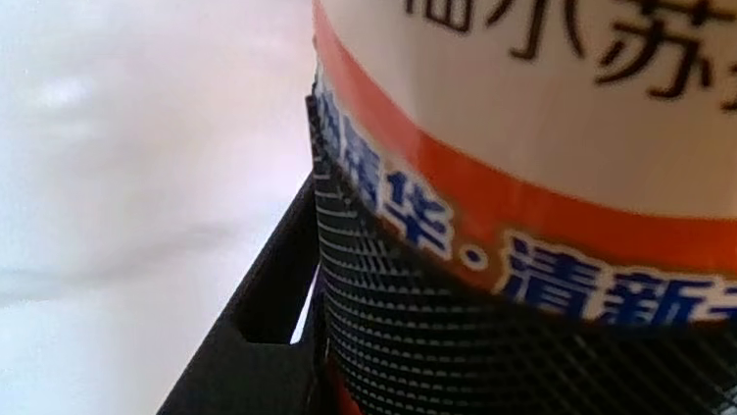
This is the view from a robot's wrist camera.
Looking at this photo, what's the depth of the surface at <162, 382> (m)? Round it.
0.51 metres
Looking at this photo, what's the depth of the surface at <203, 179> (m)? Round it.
0.42 metres
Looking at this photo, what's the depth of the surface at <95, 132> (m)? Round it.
0.39 metres
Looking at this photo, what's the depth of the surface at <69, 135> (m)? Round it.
0.39 metres
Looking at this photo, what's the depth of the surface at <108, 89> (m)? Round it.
0.39 metres
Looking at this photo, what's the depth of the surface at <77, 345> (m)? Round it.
0.47 metres
